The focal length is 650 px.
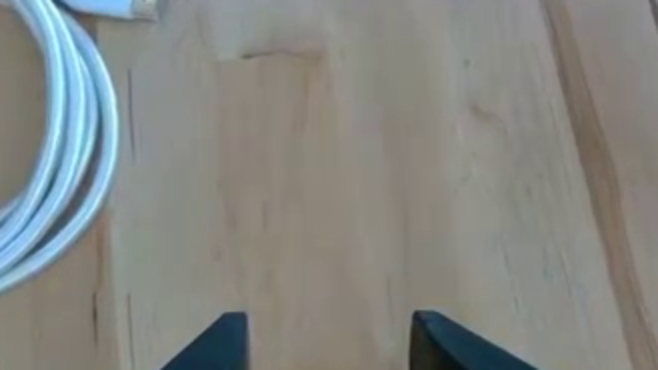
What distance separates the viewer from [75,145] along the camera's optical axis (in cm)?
23.0

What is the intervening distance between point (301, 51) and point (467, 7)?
69 millimetres

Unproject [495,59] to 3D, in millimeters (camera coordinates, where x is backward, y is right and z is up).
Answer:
(-263, 64, 48)

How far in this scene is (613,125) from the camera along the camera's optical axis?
10.10 inches

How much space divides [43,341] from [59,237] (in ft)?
0.122

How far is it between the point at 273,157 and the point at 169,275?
58mm

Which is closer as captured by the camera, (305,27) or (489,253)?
(489,253)

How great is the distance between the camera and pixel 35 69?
9.94 inches

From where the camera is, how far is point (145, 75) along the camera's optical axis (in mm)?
254

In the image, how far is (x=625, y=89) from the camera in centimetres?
26.1

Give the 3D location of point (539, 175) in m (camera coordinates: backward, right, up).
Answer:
(-0.249, 0.077, 0.003)

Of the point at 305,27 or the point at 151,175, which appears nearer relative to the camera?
the point at 151,175

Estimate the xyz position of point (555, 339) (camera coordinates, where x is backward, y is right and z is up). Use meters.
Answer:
(-0.230, 0.078, -0.054)

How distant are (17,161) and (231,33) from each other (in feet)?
0.316

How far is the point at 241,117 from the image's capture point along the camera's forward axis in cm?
25.0

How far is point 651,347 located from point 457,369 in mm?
171

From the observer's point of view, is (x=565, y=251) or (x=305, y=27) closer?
(x=565, y=251)

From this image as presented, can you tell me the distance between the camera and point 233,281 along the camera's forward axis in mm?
230

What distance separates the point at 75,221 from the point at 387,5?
0.483ft

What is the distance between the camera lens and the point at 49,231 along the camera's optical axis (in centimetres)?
22.9

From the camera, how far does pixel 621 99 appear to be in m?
0.260
